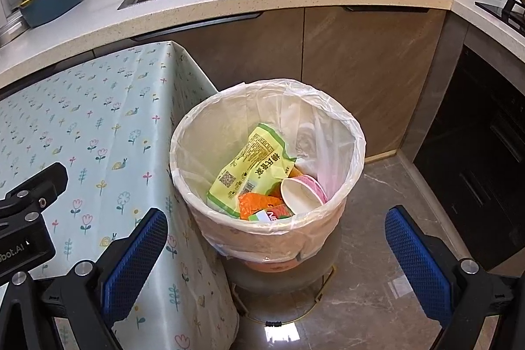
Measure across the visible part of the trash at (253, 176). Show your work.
Physical size ≈ 8.0 cm
Opposite edges: (232, 159), (272, 192)
Size in the image = √((272 − 232)² + (192 − 159)²) = 52 px
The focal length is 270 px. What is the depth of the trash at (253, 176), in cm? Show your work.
Depth = focal length × physical size / size in the image = 270 × 8.0 / 52 = 41.5 cm
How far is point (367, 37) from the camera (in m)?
0.69
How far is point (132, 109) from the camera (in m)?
0.35
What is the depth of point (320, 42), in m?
0.66
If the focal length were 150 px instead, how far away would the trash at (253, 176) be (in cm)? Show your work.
Depth = focal length × physical size / size in the image = 150 × 8.0 / 52 = 23.1 cm
